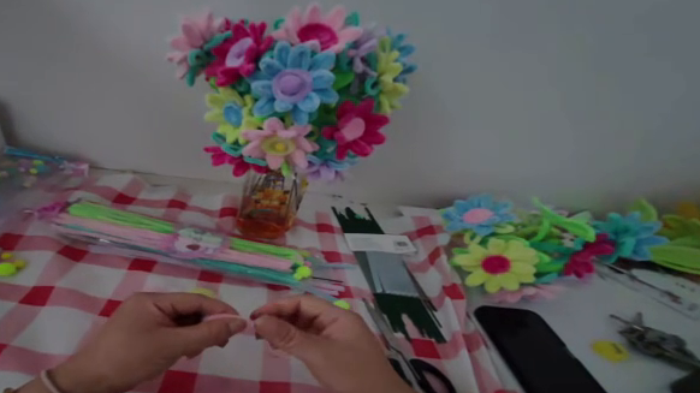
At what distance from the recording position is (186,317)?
245 mm

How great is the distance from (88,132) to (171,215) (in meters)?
0.225

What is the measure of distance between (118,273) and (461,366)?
388 mm

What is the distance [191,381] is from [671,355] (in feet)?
1.867

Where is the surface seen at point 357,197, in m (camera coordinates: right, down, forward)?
(0.008, 0.005, 0.761)

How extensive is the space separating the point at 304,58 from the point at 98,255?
350 millimetres

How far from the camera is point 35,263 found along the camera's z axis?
0.338 metres

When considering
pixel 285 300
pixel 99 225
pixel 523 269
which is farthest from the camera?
pixel 523 269

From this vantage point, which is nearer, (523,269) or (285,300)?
(285,300)

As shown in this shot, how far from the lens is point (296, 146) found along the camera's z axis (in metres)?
0.400

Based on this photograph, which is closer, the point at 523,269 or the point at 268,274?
the point at 268,274

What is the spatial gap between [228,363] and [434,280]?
0.328m

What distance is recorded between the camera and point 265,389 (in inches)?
11.62

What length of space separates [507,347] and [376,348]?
0.861 ft

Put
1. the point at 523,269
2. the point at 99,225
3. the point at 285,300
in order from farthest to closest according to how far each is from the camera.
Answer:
1. the point at 523,269
2. the point at 99,225
3. the point at 285,300

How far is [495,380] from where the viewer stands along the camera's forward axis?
39.5 cm

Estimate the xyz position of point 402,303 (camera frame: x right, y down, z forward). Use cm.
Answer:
(6.3, 17.9, 48.2)

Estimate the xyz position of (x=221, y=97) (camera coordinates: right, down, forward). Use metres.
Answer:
(-0.135, -0.135, 0.394)

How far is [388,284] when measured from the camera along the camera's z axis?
0.506m

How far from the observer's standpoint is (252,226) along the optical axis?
50.5cm

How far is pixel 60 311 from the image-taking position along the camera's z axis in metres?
0.295

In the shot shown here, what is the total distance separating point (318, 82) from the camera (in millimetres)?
355
